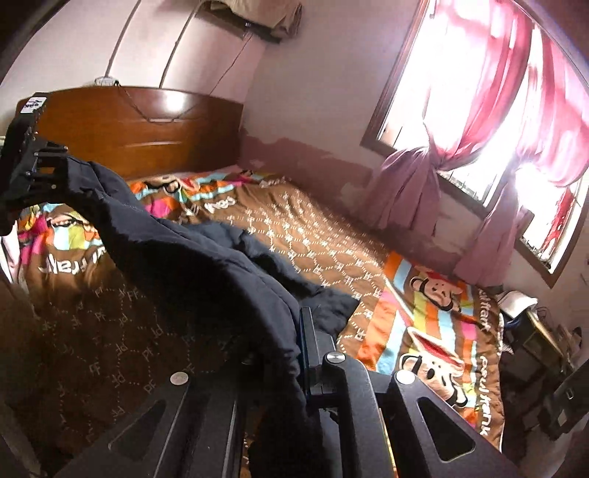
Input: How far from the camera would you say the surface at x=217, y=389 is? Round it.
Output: ~6 cm
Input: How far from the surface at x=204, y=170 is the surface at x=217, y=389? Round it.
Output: ~147 cm
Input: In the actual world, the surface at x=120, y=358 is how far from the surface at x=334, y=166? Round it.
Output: ~137 cm
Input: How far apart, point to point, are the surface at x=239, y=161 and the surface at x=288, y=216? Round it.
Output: ~86 cm
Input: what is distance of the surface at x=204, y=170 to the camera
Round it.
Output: ~131 cm
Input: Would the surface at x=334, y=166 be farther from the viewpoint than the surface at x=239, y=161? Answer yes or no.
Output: no
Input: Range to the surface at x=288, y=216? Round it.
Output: ~100 cm
